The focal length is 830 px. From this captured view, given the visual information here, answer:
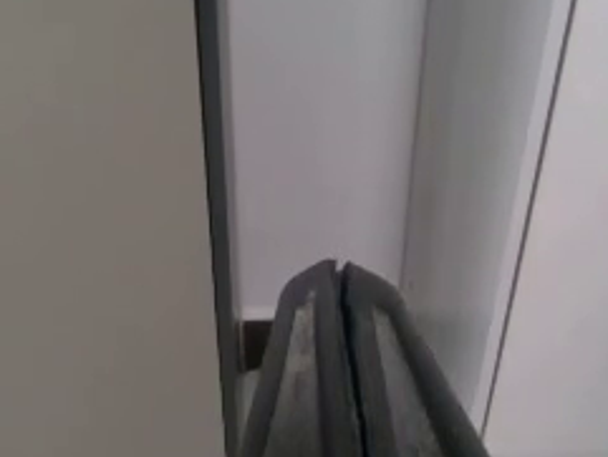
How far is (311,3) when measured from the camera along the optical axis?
2.075 ft

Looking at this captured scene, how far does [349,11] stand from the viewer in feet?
2.090

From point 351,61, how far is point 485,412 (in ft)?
0.943

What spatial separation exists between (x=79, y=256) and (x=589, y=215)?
0.903 feet

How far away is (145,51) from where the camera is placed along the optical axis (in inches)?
15.12

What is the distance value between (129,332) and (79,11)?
0.184 m

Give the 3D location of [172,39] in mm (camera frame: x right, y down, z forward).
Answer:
(-59, -84, 382)

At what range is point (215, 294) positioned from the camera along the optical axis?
0.466m

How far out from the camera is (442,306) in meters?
0.602

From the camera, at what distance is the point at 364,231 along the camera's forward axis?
740 millimetres

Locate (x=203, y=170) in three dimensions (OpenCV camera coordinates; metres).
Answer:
(-0.051, -0.028, 0.419)

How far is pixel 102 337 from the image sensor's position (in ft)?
1.549

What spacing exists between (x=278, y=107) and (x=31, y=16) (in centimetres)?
31.7

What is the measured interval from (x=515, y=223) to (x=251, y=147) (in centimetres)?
29.7

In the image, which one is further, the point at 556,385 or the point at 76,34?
the point at 556,385

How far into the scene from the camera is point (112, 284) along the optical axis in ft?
1.485

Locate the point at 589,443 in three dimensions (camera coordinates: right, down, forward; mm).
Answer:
(195, 147, 557)

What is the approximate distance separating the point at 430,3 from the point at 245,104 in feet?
0.522

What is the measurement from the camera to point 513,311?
48.8cm
